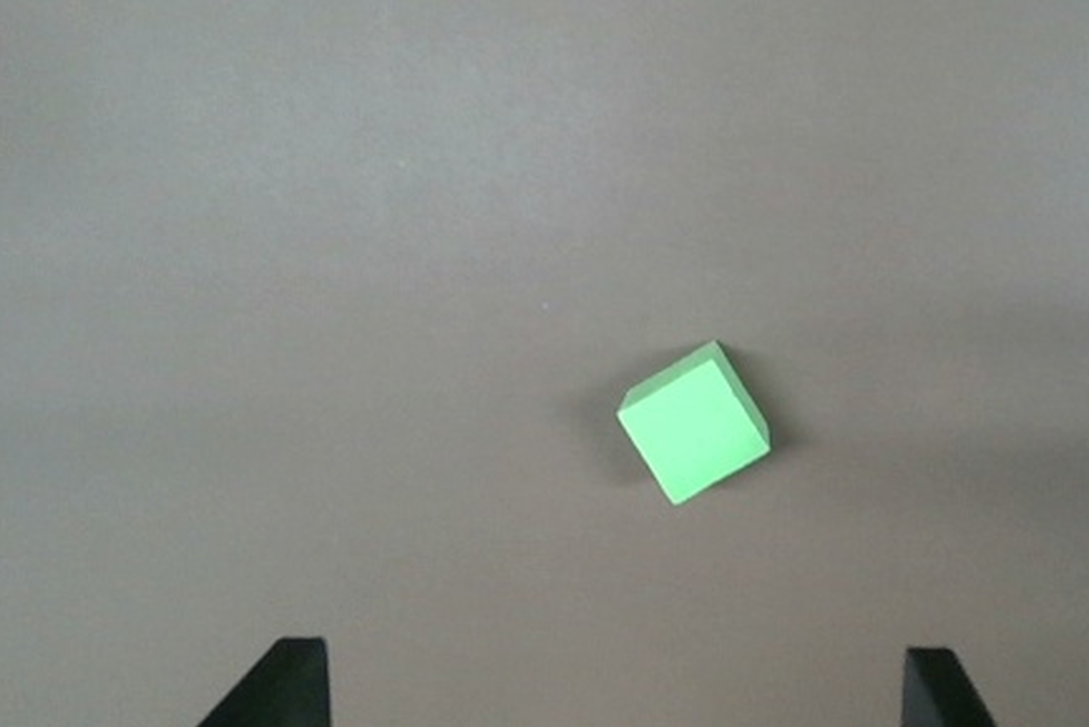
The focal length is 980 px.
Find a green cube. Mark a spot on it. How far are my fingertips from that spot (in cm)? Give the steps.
Where the fingertips would meet: at (618, 696), depth ≈ 16.4 cm
Green cube: at (697, 428), depth ≈ 52.2 cm
Ahead = object depth - fingertip depth = 52.2 - 16.4 = 35.8 cm
Right of the fingertips ≈ 2.0 cm
Down from the fingertips ≈ -0.8 cm
Straight-line distance = √(ahead² + right² + down²) = √(35.8² + 2.0² + (-0.8)²) = 35.9 cm
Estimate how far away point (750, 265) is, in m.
0.57
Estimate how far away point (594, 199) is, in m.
0.57
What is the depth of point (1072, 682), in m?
0.59
